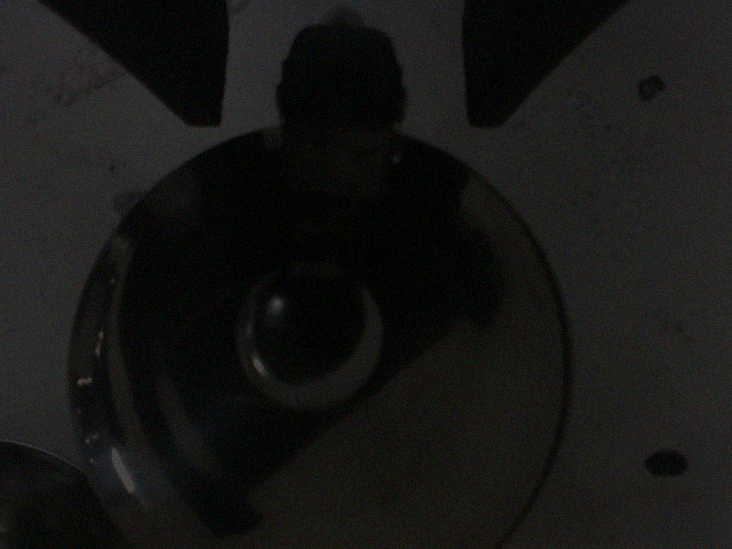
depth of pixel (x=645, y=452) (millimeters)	183
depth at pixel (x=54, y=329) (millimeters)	180
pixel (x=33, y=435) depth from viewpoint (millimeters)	176
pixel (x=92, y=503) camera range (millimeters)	170
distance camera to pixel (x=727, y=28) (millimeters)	197
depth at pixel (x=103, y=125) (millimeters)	186
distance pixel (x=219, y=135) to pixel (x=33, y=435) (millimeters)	90
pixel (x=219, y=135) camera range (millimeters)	189
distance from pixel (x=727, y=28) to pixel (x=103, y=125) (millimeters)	175
